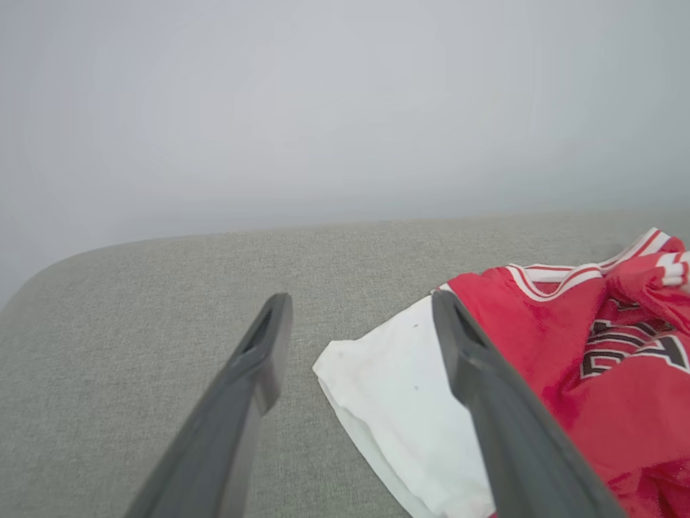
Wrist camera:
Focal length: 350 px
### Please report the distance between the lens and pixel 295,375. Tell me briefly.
Somewhere near 26.4 centimeters.

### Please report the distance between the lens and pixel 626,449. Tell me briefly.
Somewhere near 17.3 centimeters.

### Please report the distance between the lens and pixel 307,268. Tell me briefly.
Somewhere near 34.7 centimeters.

